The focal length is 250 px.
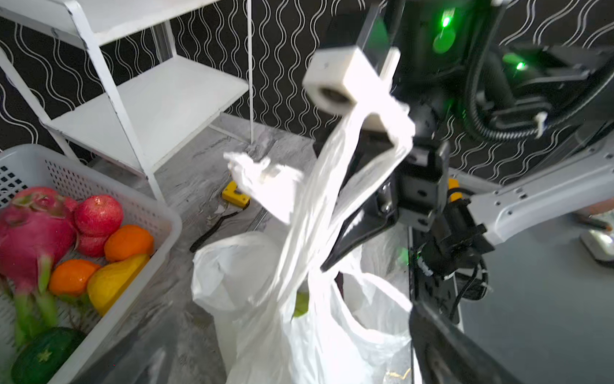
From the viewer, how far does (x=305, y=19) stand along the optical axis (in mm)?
526

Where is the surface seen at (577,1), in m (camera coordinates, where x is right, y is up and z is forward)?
(0.444, 0.292, 0.408)

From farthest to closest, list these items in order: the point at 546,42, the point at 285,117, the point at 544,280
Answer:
the point at 285,117 → the point at 544,280 → the point at 546,42

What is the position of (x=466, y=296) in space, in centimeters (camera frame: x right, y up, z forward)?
(29.4, -17.9, 48.0)

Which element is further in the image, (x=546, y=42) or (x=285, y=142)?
(x=285, y=142)

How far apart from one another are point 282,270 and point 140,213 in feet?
1.191

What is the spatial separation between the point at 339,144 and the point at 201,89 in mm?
456

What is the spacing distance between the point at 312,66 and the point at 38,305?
0.468 meters

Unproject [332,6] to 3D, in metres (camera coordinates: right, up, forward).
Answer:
(0.052, 0.362, 0.493)

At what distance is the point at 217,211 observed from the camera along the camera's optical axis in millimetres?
507

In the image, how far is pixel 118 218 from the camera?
0.376 m

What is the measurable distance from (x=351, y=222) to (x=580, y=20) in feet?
1.885

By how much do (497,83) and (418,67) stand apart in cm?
6.9

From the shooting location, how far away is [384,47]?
0.436 feet

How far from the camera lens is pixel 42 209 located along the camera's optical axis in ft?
1.046

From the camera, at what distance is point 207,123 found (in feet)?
1.408

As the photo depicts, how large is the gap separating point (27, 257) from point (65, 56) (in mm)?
370

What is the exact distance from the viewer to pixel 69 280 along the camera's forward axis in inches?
13.01

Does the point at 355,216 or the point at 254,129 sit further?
the point at 254,129

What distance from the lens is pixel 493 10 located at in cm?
17.1

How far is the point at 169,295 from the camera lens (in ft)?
1.315

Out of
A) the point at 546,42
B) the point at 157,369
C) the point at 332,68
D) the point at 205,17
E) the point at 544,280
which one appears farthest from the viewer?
the point at 205,17
